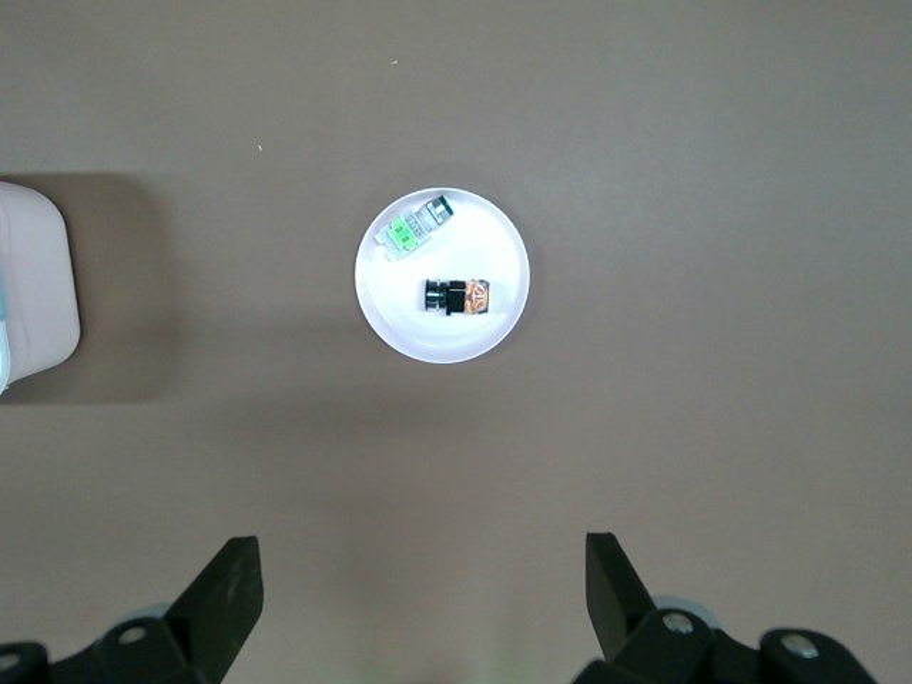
| true width of the plate | 185 millimeters |
| depth reading for the plate | 590 millimeters |
